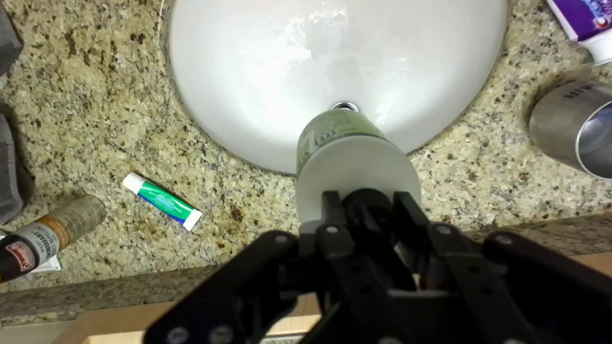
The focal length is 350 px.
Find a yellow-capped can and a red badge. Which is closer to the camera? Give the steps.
Yellow-capped can: pixel (60, 231), depth: about 46.8 cm
Red badge: pixel (21, 255), depth: about 42.1 cm
Compare the depths: 42.1 < 46.8
Answer: red badge
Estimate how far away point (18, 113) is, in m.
0.51
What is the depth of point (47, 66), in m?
0.48
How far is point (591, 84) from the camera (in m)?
0.35
